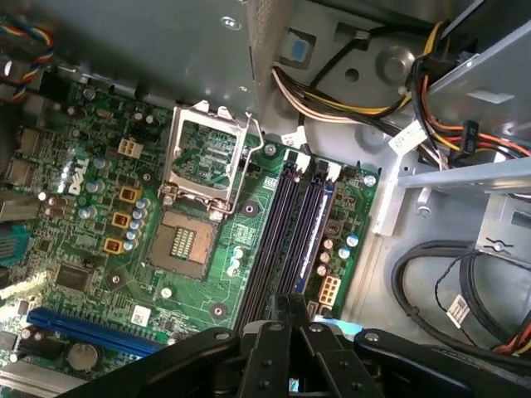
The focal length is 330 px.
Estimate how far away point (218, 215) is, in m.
0.225
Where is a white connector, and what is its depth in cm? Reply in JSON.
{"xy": [129, 148], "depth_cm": 21.4}
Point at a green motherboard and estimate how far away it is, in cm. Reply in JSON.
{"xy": [126, 259], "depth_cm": 22.7}
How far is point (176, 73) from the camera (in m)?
0.168
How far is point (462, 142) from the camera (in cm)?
20.2
